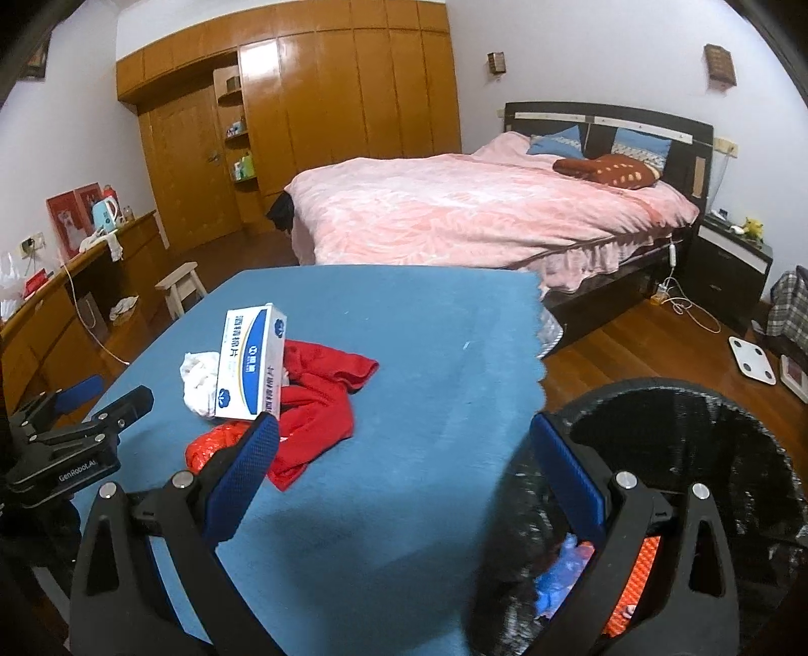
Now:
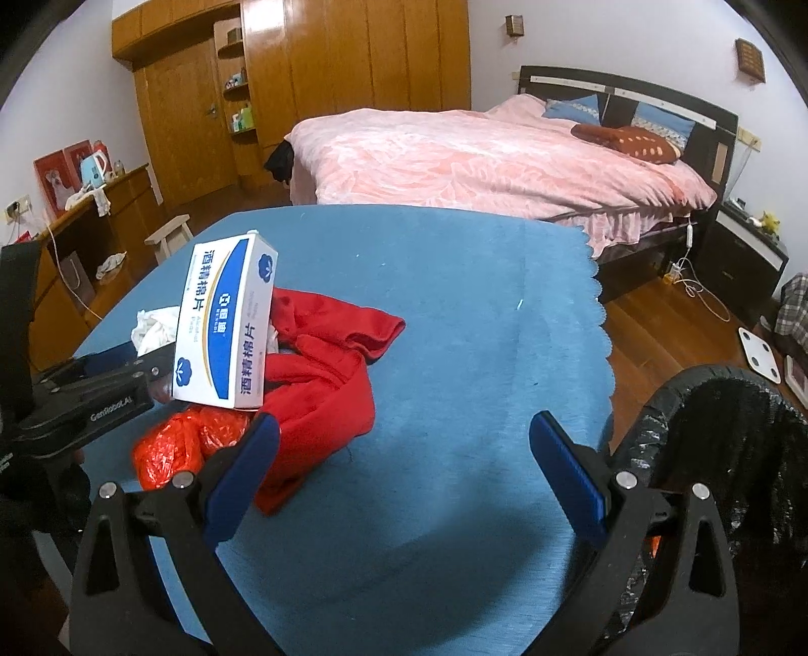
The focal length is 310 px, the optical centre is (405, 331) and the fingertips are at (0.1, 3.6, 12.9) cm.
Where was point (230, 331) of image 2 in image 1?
[258, 371]
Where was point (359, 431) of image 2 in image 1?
[343, 435]
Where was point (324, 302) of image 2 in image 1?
[321, 349]
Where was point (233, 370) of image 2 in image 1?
[260, 396]
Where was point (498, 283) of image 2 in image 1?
[453, 328]
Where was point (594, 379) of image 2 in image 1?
[520, 398]
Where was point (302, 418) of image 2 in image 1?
[304, 427]
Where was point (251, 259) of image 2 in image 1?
[270, 323]
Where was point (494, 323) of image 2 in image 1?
[445, 360]
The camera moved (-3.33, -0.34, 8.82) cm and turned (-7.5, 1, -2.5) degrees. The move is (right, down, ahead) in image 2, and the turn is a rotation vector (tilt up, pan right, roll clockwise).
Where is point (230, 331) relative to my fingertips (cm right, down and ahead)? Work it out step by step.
Match in image 1: (258, 371)
Lens distortion: large, but it mostly cancels out here
Corrected for the turn = (258, 371) rotated by (7.5, -1, 2.5) degrees = (252, 324)
Shift in x = 252 - 230 = 22 px
Pixels from centre = 252 - 405 = -153 px
Depth = (focal length * move right - pixels from centre * move ahead) / shift = (310 * (-3.33) - (-153) * 8.82) / 22 = (-1032.3 - (-1349.46)) / 22 = 317.16 / 22 = 14.4 cm
Right of the camera: about -9.2 cm
Down from the camera: about 0.0 cm
Offset = (right, down, depth) - fingertips = (-9.2, 0.0, 14.4) - (0.1, 3.6, 12.9) = (-9.3, -3.6, 1.5) cm
Between the fingers? no
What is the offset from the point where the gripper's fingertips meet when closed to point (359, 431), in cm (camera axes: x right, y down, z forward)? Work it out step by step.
Match in image 1: (343, 435)
Lens distortion: too large to triangulate
Depth: about 16.2 cm
Right of the camera: about -2.5 cm
Down from the camera: about 5.5 cm
Offset = (right, down, depth) - fingertips = (-2.5, 5.5, 16.2) - (0.1, 3.6, 12.9) = (-2.6, 1.9, 3.3) cm
Between the fingers? no
